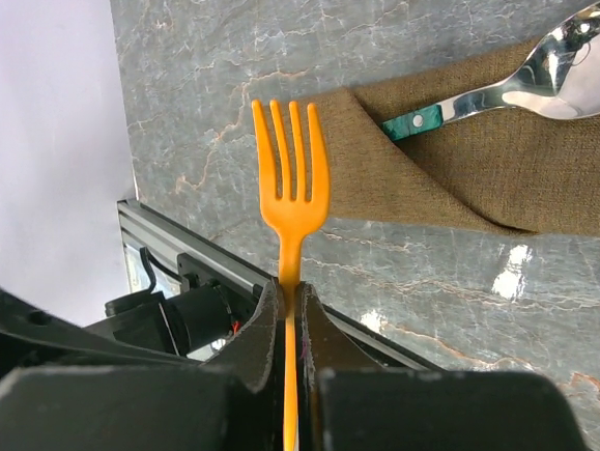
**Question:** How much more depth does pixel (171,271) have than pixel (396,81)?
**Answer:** Around 33.2 centimeters.

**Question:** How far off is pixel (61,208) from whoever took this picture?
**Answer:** Around 60.1 centimeters.

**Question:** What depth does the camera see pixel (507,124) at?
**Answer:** Around 19.4 centimeters.

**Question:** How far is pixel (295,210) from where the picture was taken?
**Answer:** Around 13.4 centimeters.

